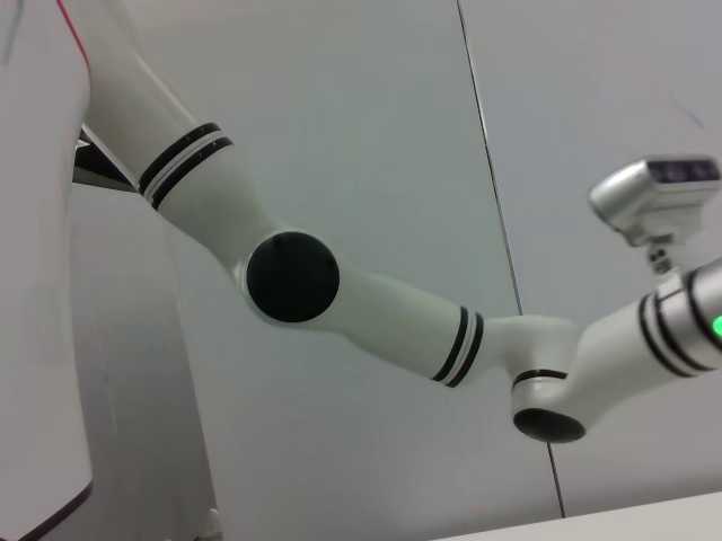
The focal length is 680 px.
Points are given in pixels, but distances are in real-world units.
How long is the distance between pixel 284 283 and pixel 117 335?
1672 millimetres

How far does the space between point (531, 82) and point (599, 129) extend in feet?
0.30

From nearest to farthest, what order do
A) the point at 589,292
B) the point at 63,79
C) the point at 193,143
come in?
the point at 63,79
the point at 193,143
the point at 589,292

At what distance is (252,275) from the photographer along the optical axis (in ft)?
1.44

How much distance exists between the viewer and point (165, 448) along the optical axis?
1.96m

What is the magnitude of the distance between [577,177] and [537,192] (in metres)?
0.05

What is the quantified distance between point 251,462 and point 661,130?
1.933 feet

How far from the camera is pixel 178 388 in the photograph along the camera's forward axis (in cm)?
195.4

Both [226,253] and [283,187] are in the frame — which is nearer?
[226,253]

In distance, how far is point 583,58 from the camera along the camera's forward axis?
76.4 centimetres

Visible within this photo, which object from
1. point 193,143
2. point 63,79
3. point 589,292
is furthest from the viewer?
point 589,292

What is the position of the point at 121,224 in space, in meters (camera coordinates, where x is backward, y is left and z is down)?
(-1.975, 0.711, -0.136)

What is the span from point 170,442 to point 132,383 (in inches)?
7.86

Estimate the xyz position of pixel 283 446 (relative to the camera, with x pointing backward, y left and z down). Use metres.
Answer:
(-0.778, 0.096, 0.199)

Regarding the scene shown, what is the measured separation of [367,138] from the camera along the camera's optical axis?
77.1 cm

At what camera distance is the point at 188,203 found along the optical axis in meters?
0.44

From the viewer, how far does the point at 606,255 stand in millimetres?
757

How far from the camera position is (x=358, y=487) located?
772 millimetres

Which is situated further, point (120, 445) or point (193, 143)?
point (120, 445)

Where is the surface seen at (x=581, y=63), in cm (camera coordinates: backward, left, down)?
(-76.4, -23.6, -23.2)

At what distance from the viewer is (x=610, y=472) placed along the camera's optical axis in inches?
29.43

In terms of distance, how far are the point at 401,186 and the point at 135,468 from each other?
5.006ft

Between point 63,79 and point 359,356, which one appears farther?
point 359,356
